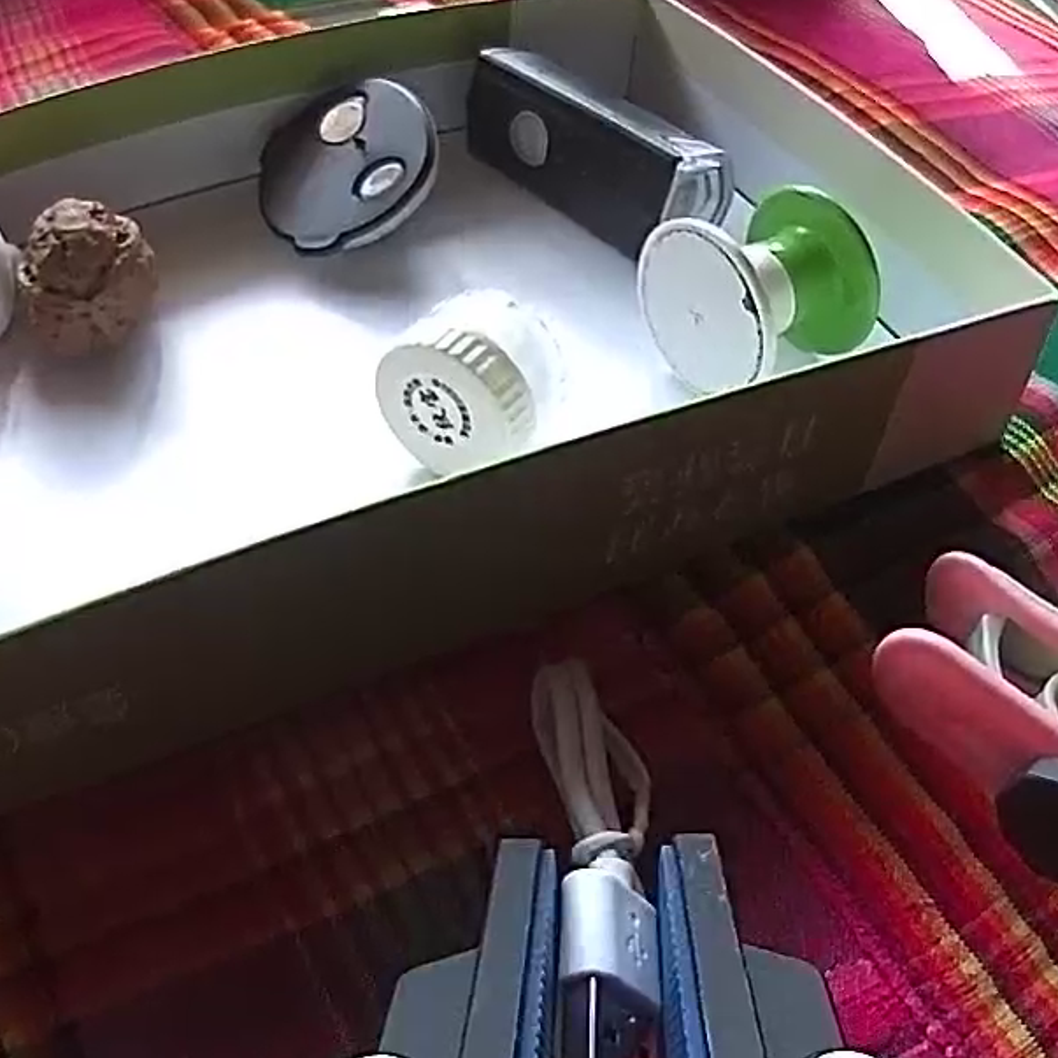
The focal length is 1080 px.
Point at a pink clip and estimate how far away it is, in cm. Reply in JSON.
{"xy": [946, 679], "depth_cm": 13.5}
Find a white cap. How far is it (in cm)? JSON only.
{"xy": [469, 379], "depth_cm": 15.7}
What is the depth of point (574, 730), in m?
0.144
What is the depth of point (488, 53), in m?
0.224
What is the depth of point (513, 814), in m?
0.143
